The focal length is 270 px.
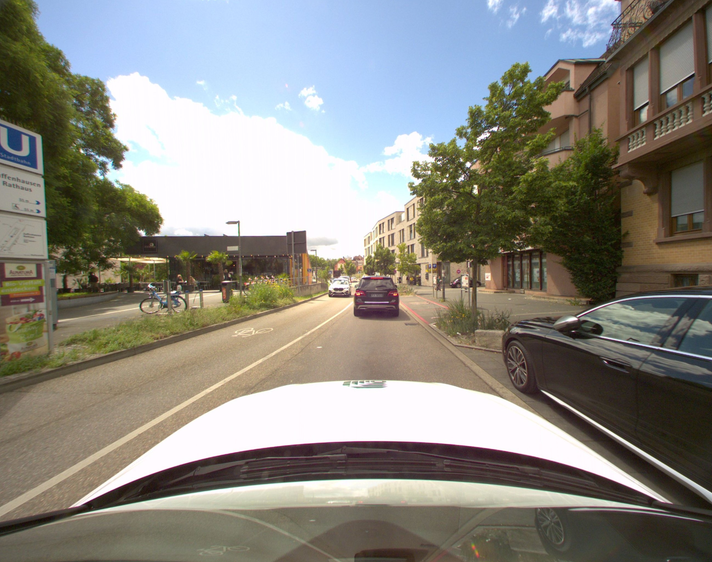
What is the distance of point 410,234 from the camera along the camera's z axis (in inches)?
1847

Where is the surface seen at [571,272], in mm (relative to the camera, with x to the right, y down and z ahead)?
(9327, -364, 11389)

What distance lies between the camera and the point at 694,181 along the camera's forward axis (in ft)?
24.4

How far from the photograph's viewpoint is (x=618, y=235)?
955cm

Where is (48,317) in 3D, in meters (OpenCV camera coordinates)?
(-5.59, 0.66, 4.98)

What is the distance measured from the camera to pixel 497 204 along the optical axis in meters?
6.34

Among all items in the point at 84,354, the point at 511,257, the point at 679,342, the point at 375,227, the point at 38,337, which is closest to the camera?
the point at 679,342

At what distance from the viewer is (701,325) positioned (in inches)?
67.4

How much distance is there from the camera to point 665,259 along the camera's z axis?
26.7 ft

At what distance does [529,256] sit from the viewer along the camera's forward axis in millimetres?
17567

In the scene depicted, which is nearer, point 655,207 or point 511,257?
point 655,207

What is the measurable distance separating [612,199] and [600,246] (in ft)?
10.9

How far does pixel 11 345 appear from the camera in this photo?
4.50m

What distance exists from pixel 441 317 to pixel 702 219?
24.5 ft

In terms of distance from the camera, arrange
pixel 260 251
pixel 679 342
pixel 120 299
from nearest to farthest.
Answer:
pixel 679 342 < pixel 120 299 < pixel 260 251

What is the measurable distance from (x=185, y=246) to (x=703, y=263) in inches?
1078

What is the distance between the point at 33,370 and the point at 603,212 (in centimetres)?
1574

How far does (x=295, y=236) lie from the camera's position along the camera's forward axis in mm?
21780

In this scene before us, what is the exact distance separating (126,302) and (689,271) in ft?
77.9

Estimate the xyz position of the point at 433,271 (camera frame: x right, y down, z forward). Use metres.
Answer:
(11.18, -1.35, 38.09)

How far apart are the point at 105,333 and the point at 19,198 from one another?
10.1 feet

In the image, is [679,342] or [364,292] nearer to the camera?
[679,342]
